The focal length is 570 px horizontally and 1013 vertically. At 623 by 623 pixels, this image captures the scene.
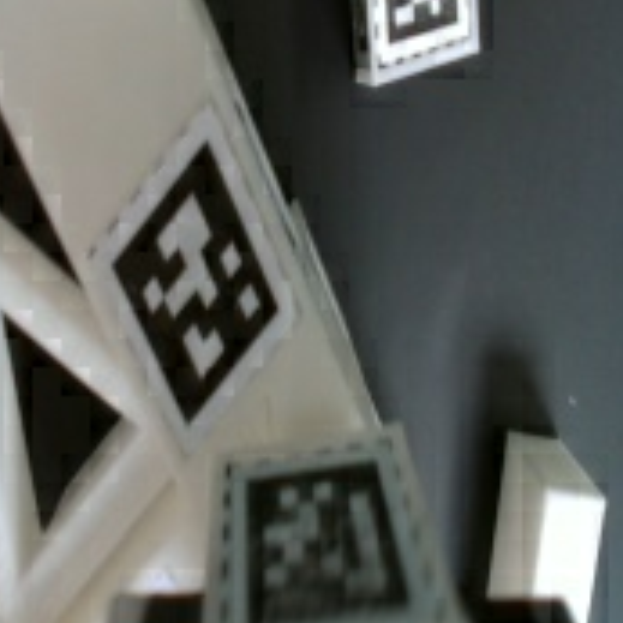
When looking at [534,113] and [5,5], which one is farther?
[534,113]

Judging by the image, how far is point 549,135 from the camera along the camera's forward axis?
0.198 meters

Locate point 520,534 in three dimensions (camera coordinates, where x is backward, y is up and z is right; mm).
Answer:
(-197, -43, 72)

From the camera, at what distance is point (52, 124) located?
0.087 metres

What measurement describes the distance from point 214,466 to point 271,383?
0.49 inches

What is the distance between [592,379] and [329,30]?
12.0 cm

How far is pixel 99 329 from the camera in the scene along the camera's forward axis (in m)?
0.101

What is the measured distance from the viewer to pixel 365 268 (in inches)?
7.83

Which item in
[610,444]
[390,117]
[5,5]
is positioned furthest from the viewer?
[610,444]

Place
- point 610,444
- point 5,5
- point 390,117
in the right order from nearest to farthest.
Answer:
1. point 5,5
2. point 390,117
3. point 610,444

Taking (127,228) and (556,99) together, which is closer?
(127,228)

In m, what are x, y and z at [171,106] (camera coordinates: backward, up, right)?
(-0.088, 0.018, -0.022)

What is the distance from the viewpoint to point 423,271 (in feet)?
0.659

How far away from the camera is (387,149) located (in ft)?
0.636

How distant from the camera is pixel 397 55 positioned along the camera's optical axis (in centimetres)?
16.1

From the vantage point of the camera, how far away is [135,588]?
102mm

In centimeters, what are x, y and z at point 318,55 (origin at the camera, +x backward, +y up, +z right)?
(-18.8, 4.7, 0.2)

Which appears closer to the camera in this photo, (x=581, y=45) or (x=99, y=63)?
(x=99, y=63)

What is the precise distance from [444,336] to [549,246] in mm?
40

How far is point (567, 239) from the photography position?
0.204 m

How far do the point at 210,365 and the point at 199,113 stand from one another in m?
0.023

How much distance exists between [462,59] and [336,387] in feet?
0.402
